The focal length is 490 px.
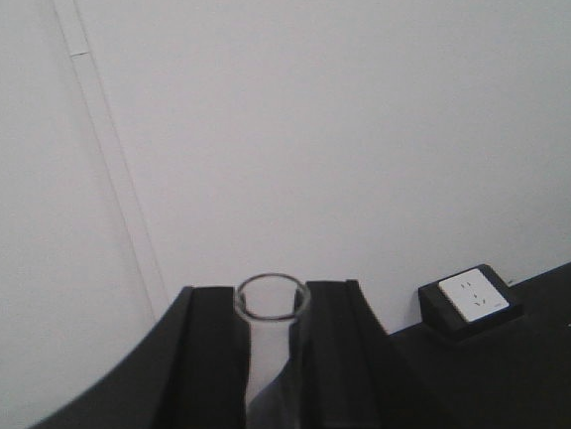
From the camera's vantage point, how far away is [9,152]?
623 millimetres

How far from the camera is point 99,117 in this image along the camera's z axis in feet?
2.137

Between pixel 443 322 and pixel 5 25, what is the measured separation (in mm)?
792

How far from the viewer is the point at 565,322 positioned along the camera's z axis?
0.839 meters

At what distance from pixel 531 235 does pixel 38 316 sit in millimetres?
881

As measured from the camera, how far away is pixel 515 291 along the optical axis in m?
0.956

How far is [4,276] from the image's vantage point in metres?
0.654

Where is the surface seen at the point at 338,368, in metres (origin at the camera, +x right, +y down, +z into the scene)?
(0.010, 0.028, 0.091)

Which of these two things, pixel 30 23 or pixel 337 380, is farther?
pixel 30 23

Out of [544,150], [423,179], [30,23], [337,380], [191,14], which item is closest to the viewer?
[337,380]

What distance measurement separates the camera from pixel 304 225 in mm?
797

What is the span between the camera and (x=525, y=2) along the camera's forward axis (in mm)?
859

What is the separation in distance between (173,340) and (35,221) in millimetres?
640

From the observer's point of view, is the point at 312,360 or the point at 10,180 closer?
the point at 312,360

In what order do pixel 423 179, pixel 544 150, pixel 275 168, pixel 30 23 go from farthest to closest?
pixel 544 150
pixel 423 179
pixel 275 168
pixel 30 23

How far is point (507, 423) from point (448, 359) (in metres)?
0.152

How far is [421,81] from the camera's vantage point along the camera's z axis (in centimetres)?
81.7

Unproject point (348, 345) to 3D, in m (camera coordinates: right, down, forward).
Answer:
(0.012, 0.026, 0.098)

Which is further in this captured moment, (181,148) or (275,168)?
(275,168)

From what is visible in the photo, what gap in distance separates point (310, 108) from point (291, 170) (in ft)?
0.330

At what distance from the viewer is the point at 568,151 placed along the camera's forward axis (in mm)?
960

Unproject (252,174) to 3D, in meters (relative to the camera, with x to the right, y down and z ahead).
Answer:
(-0.051, -0.062, 0.747)

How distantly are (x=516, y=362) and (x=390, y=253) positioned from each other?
0.250 m
